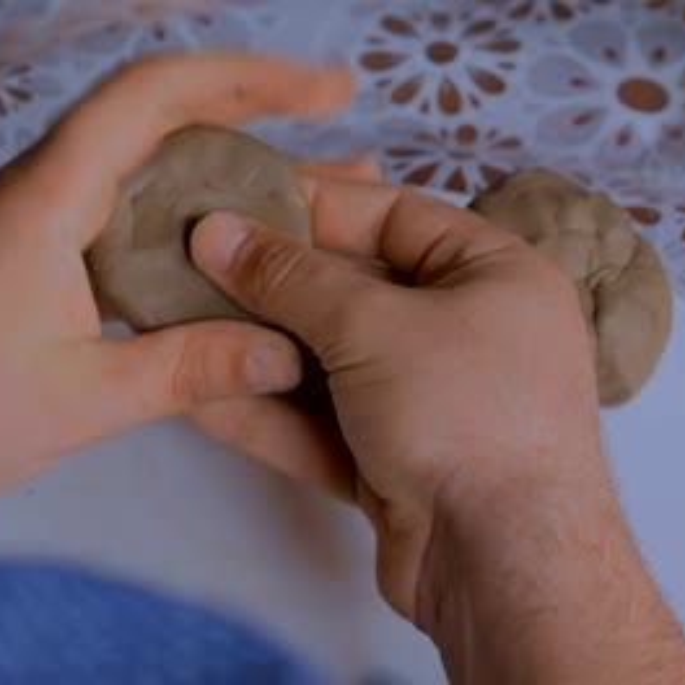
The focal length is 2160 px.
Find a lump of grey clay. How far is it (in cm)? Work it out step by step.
Position in the image: (592, 271)
Edges: (528, 172), (655, 367)
Span in pixels = sqrt((655 - 528)^2 + (367 - 172)^2) = 233 px
Physical span ≈ 8.0 cm
Distance = focal length * physical span / span in pixels = 2160 * 8.0 / 233 = 74.2 cm
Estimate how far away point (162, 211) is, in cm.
71.0
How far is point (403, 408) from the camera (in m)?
0.658
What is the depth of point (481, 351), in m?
0.659
